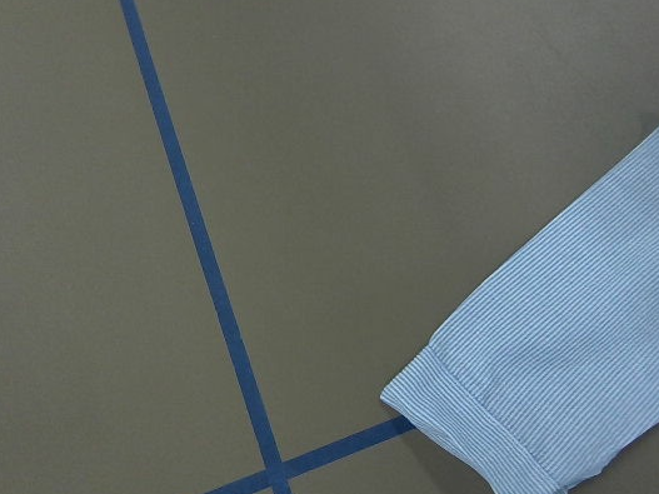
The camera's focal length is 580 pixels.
Question: How far does the spot at (111, 298) lie from the point of view of this shot in cm? A rough figure will do. Tell me briefly.
Answer: I'd say 37 cm.

Question: Taking depth into account, what's the distance between the spot at (560, 223) and the spot at (111, 298) in cm? A rough figure will do. Tell me briefly.
Answer: Somewhere around 29 cm.

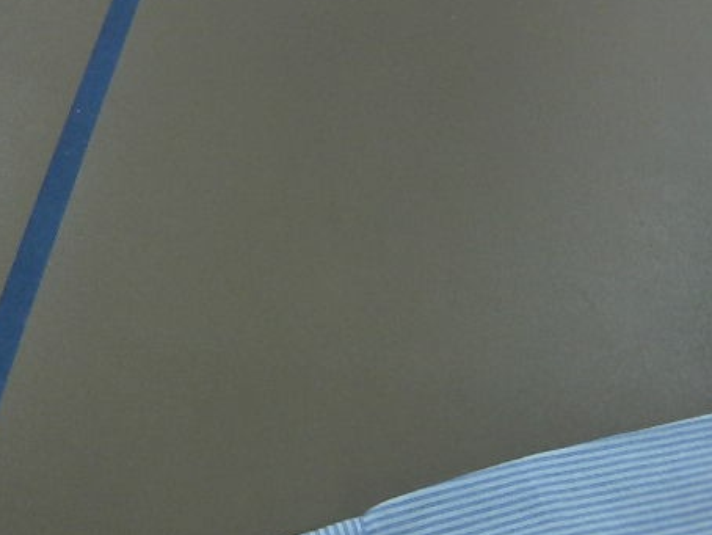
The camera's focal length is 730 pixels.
Question: How far does the spot at (508, 7) lie from the point of view of this shot in cm? A rough figure will do. Tell me briefly.
Answer: I'd say 32 cm.

Question: Taking depth into account, what's the distance between the spot at (508, 7) and the spot at (430, 36) in cm? A rough figure will do. Tell me briefly.
Answer: Somewhere around 4 cm.

